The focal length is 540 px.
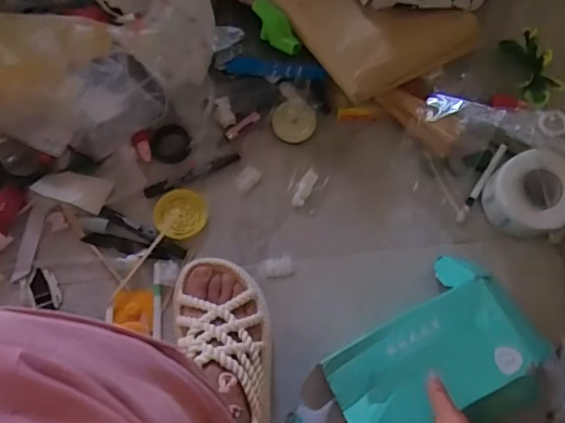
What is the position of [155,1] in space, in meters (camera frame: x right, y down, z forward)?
(-0.166, -0.274, 0.697)

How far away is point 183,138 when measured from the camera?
712mm

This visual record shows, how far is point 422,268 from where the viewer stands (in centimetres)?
66.1

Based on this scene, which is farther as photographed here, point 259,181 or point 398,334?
point 259,181

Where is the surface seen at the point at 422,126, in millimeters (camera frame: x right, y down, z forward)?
(180, -109, 688)

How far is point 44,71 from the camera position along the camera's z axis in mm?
669

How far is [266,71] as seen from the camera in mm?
702

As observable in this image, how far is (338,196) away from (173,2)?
1.078 ft

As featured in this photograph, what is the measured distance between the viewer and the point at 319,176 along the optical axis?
2.321 feet

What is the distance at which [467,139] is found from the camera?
0.669 metres

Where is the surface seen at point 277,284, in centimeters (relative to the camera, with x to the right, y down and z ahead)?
(-0.6, 9.1, 66.8)

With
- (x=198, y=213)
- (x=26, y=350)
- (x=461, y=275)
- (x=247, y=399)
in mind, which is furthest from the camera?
(x=198, y=213)

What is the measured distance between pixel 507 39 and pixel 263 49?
36.2 cm

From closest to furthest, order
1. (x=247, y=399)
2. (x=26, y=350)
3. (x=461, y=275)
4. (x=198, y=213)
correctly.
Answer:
(x=26, y=350)
(x=247, y=399)
(x=461, y=275)
(x=198, y=213)

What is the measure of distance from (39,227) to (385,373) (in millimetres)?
460

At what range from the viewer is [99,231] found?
67.1 cm

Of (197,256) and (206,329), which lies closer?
(206,329)

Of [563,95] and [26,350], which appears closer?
[26,350]

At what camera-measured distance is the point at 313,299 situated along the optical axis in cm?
66.3

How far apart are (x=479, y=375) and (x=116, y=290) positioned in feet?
1.404

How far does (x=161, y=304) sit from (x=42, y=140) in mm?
253

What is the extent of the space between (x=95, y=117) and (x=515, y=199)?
519mm

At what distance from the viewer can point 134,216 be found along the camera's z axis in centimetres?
67.6
